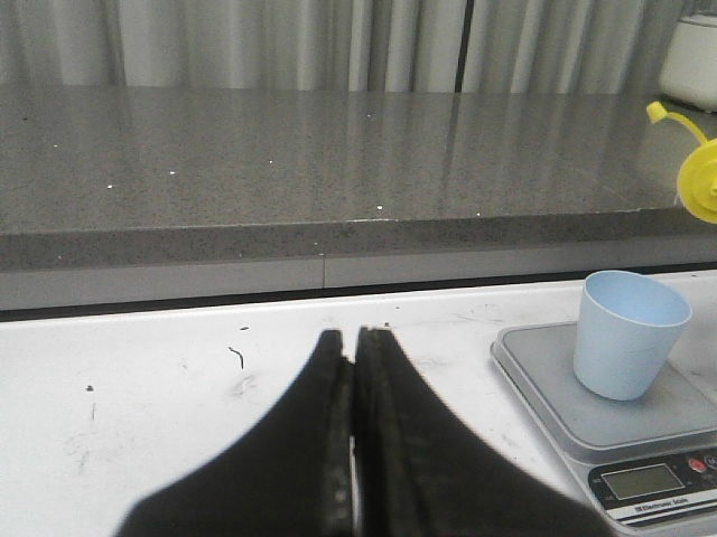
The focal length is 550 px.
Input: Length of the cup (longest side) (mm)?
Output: 102mm end to end.
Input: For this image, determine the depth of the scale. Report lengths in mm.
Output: Approximately 409mm.
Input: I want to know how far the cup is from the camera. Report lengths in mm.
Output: Estimated at 408mm.
